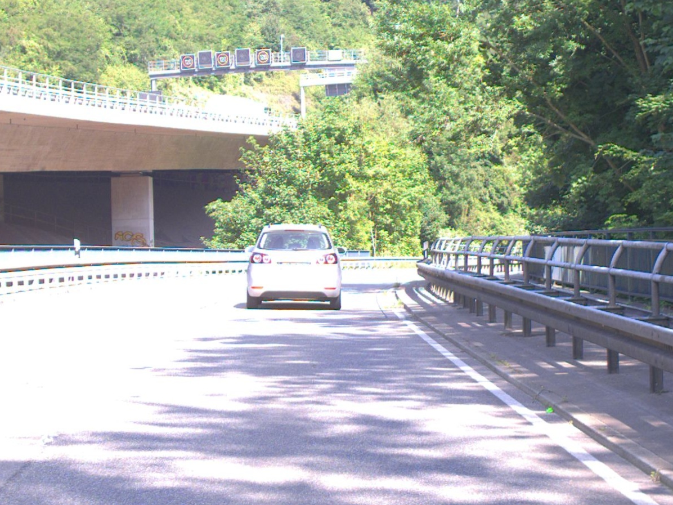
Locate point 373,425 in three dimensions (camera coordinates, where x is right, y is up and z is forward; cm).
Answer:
(28, -127, 1427)

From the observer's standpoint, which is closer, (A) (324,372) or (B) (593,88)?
(A) (324,372)

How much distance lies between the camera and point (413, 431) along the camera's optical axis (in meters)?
13.8

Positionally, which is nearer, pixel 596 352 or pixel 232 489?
pixel 232 489

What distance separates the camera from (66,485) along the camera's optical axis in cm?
1099

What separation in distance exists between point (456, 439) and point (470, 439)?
13 centimetres

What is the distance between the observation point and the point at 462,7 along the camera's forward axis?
147 ft

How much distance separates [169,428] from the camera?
13970 millimetres

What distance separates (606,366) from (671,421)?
4.77 metres

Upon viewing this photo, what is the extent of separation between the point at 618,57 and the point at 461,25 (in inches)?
164

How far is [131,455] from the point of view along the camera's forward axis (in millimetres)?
12398

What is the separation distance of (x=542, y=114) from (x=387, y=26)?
4.47 meters

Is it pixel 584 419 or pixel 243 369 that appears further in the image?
pixel 243 369

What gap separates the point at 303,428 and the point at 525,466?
2.49 meters

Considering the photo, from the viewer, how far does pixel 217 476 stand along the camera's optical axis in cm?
1129

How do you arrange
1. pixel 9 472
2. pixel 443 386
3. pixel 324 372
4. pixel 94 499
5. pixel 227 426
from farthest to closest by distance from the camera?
1. pixel 324 372
2. pixel 443 386
3. pixel 227 426
4. pixel 9 472
5. pixel 94 499

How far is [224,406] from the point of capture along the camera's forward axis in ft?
51.5

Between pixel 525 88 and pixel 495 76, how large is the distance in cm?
257

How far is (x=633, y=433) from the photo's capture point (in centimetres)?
1308

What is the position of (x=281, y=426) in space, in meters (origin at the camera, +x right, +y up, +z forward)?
(-0.41, -1.27, 14.19)

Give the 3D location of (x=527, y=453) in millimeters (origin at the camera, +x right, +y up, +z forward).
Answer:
(1254, -1312, 12703)

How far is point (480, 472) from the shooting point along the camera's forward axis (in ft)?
38.2

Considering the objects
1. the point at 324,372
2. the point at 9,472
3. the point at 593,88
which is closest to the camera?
the point at 9,472
